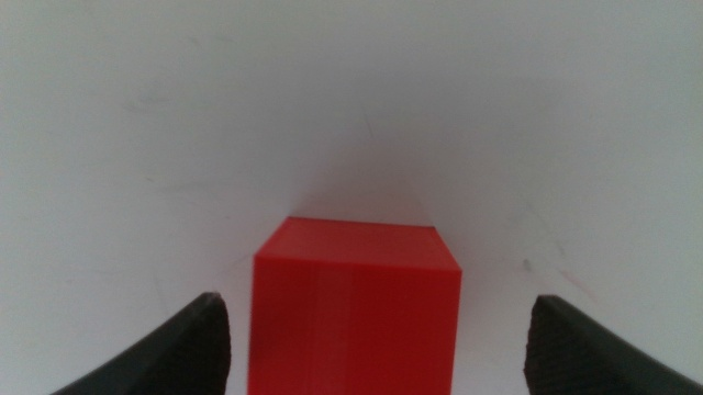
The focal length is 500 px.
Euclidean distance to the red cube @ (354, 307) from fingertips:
0.8 cm
